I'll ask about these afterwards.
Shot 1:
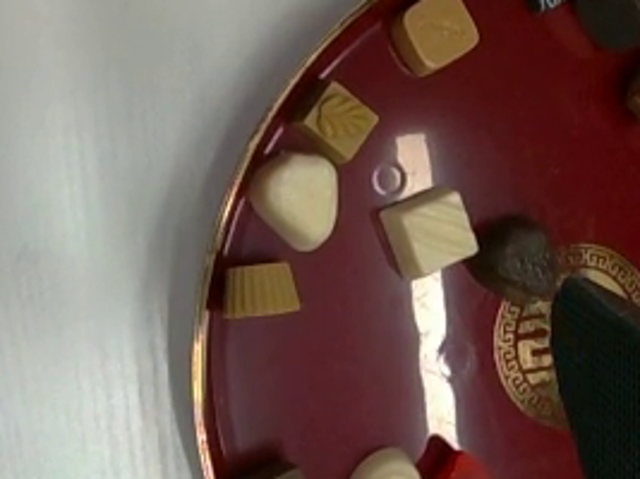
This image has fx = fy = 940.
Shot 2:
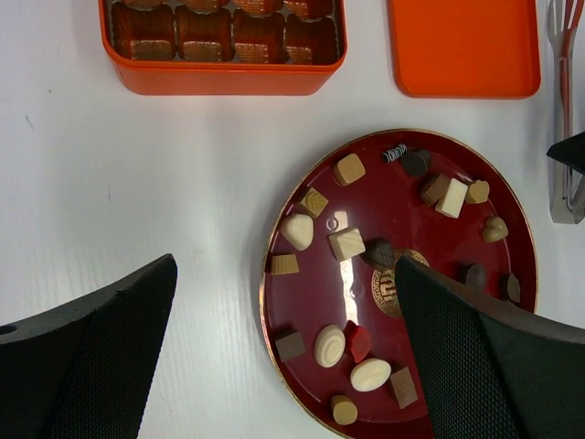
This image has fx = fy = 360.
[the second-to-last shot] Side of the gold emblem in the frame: right.
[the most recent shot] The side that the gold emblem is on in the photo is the right.
